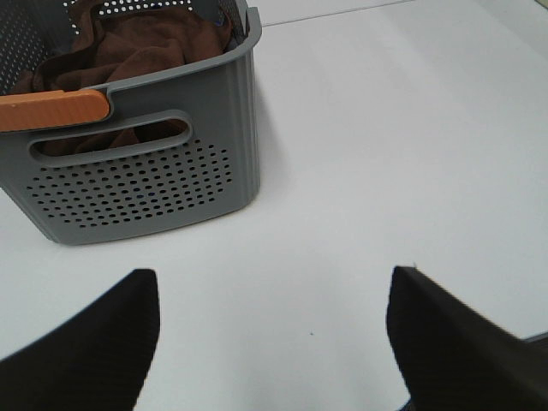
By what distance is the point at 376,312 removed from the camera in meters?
0.38

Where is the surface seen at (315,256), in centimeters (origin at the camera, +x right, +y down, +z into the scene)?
(4.3, 6.9, 41.9)

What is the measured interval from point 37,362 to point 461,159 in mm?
500

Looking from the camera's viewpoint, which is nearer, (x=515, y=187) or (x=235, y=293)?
(x=235, y=293)

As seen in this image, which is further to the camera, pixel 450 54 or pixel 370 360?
pixel 450 54

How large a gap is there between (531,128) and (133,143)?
0.47 metres

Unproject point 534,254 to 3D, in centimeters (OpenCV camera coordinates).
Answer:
(25.1, 6.5, 40.8)

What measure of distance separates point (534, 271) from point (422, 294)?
367mm

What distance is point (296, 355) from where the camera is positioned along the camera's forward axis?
35.8 centimetres

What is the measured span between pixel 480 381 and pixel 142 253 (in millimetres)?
397

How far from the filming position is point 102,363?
83mm

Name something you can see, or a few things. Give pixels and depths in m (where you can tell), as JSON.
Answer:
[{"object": "grey perforated basket", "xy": [146, 184], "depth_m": 0.378}, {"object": "dark brown towel", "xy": [141, 47]}, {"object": "orange handle grip", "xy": [52, 109], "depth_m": 0.284}]

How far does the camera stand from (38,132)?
30.7cm

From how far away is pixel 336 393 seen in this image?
13.28 inches

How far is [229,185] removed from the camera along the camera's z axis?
1.360 ft

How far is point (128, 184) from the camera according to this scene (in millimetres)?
372

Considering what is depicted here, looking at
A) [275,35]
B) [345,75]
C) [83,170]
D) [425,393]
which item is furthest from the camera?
[275,35]

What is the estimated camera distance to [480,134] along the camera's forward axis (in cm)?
52.1
